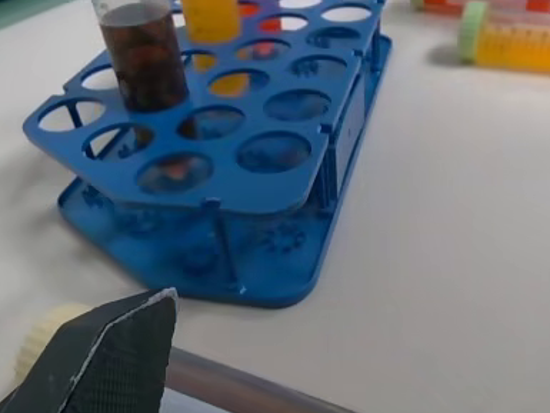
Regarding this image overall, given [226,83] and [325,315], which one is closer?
[325,315]

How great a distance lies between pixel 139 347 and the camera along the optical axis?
8.5cm

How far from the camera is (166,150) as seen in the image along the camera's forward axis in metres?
0.22

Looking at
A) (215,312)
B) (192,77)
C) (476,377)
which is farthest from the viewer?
(192,77)

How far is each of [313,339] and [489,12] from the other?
0.25 m

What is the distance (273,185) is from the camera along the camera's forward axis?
19.4 centimetres

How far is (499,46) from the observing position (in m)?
0.33

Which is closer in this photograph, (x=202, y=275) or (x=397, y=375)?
(x=397, y=375)

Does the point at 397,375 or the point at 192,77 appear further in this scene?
the point at 192,77

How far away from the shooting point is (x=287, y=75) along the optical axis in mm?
259

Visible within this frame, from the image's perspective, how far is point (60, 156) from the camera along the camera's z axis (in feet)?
0.74

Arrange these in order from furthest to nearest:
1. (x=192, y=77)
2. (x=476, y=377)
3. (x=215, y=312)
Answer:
1. (x=192, y=77)
2. (x=215, y=312)
3. (x=476, y=377)

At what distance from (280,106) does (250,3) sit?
126 millimetres

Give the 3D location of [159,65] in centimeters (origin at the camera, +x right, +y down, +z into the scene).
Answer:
(-4.6, -5.6, 23.5)

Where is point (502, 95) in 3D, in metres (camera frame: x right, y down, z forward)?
(0.128, -0.063, 0.314)

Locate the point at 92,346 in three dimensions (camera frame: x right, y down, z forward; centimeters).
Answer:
(-2.3, 1.8, 7.2)

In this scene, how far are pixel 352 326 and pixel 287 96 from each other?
0.11m

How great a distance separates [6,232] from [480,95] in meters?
0.26

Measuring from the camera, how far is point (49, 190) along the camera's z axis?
11.40 inches

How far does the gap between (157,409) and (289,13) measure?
0.887 ft

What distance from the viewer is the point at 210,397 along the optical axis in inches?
5.90

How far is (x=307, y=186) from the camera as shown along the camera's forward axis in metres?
0.19

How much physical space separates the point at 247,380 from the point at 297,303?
58 millimetres
